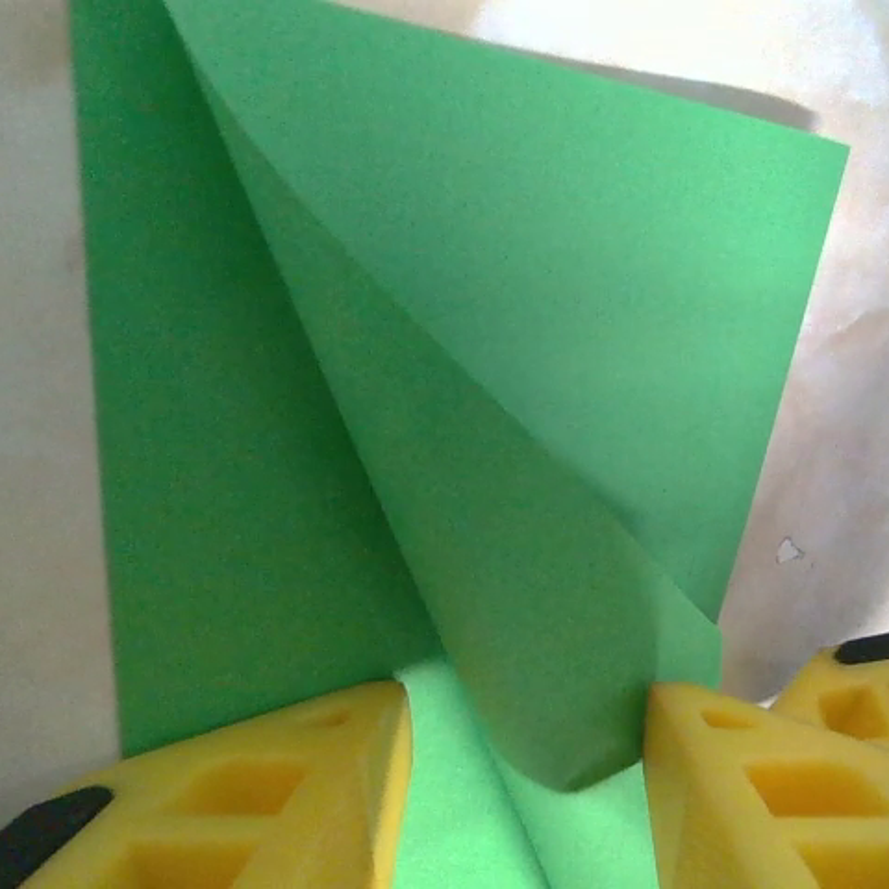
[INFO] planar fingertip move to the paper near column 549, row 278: right by 3mm and up by 53mm
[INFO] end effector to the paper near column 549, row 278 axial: 16mm
